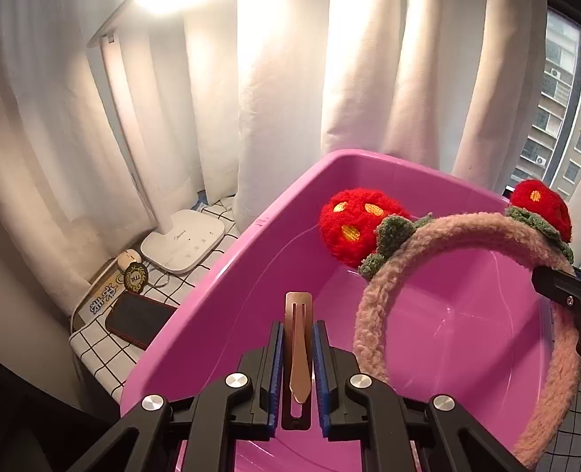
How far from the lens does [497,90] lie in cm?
18.7

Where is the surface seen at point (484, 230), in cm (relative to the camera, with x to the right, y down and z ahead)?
(10.9, -0.6, 12.5)

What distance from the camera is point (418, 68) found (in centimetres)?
21.7

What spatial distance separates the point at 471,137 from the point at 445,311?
0.818ft

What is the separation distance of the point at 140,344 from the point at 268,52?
1.365 ft

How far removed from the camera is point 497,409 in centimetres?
13.1

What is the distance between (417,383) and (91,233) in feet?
1.93

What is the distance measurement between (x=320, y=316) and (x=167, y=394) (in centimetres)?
24.7

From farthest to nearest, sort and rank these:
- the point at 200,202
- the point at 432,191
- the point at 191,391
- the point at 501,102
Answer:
1. the point at 200,202
2. the point at 432,191
3. the point at 501,102
4. the point at 191,391

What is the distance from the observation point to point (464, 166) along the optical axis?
0.867 ft

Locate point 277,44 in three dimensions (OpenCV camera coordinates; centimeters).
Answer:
(-1.6, -22.0, 25.5)

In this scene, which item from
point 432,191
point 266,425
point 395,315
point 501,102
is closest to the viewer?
point 266,425

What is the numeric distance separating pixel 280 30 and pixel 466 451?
0.36m

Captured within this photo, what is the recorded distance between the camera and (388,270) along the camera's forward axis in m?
0.14

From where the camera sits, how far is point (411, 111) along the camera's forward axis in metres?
0.26

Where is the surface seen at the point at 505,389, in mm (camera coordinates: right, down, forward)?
(170, 117, 137)

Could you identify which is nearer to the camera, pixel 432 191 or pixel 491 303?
pixel 491 303

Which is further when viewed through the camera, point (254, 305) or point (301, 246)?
point (301, 246)

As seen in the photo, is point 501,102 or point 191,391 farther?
point 501,102

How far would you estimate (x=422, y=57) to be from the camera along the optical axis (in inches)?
8.14

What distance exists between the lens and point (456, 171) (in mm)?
277

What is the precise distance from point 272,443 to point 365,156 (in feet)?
1.15

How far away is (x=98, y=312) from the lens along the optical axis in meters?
0.38
